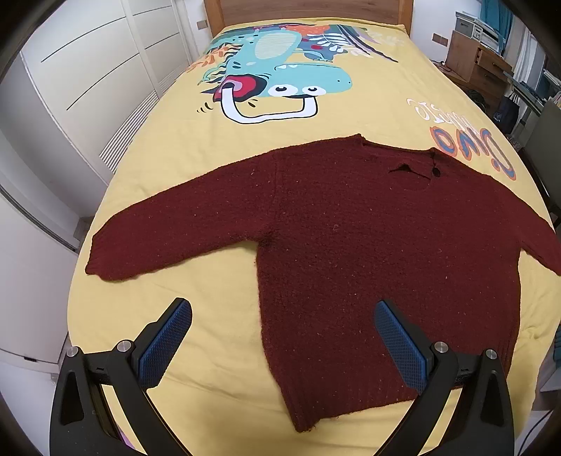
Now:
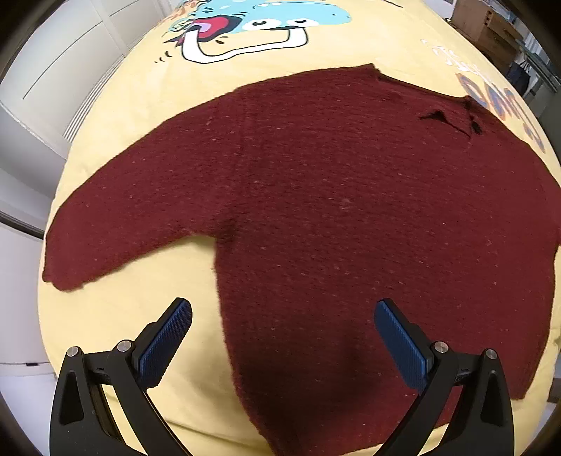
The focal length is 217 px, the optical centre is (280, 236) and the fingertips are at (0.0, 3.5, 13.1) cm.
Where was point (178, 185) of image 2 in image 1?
[233, 211]
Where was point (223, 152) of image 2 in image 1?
[263, 194]
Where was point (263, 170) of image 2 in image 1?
[288, 206]
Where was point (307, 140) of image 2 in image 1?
[314, 189]
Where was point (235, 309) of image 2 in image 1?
[268, 289]
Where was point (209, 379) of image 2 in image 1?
[245, 346]
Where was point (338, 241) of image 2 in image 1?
[331, 247]
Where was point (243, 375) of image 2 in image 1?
[273, 345]
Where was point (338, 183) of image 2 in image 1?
[332, 215]
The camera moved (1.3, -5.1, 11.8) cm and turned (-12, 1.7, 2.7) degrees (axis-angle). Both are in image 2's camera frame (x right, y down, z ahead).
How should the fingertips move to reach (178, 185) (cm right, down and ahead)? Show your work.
Same point in image 1: (233, 211)
Lens distortion: too large to triangulate
Estimated depth ≈ 18.5 cm
Right of the camera ≈ -9.7 cm
Down from the camera ≈ -4.8 cm
Offset = (right, down, depth) − fingertips = (-9.7, -4.8, 18.5) − (0.0, 3.5, 13.1) = (-9.7, -8.3, 5.4) cm
If I closed now, would that point be between the fingertips? no
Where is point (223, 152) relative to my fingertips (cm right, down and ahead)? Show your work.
Same point in image 1: (263, 194)
Lens distortion: too large to triangulate
Estimated depth ≈ 18.7 cm
Right of the camera ≈ -5.3 cm
Down from the camera ≈ -7.8 cm
Offset = (right, down, depth) − fingertips = (-5.3, -7.8, 18.7) − (0.0, 3.5, 13.1) = (-5.3, -11.3, 5.6) cm
If I closed now, would that point be between the fingertips? no
